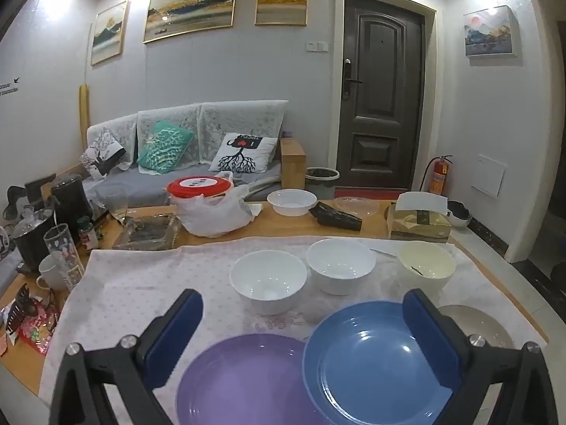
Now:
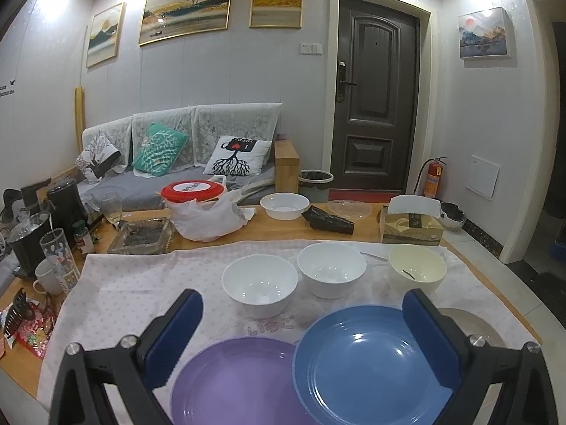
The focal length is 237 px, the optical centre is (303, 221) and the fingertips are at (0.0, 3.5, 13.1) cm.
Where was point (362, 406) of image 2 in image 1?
[372, 403]
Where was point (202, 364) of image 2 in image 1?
[209, 362]
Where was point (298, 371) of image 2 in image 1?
[307, 369]
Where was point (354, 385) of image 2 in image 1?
[363, 382]
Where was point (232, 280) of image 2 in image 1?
[239, 276]
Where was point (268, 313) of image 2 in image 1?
[276, 310]
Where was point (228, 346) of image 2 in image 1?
[235, 344]
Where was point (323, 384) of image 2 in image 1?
[333, 381]
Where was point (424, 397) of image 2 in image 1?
[433, 395]
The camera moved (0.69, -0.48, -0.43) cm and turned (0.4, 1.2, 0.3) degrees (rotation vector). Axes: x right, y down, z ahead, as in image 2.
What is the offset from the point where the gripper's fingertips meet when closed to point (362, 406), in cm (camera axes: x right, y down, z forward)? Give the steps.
Same point in image 1: (372, 403)
Lens distortion: too large to triangulate
Depth by eye ≈ 19.6 cm
Right of the camera ≈ 6.6 cm
Down from the camera ≈ 20.4 cm
From the fingertips = (right, down, depth) - fingertips = (6.6, 20.4, 19.6) - (0.0, 3.5, 13.1) = (6.6, 16.9, 6.5) cm
If I closed now, would that point be between the fingertips? no
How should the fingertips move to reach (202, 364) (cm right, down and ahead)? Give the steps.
Same point in image 1: (209, 362)
Lens distortion: too large to triangulate
Depth by eye ≈ 24.5 cm
Right of the camera ≈ -12.9 cm
Down from the camera ≈ 18.5 cm
From the fingertips = (right, down, depth) - fingertips = (-12.9, 18.5, 24.5) - (0.0, 3.5, 13.1) = (-12.9, 15.0, 11.4) cm
If I closed now, would that point be between the fingertips? no
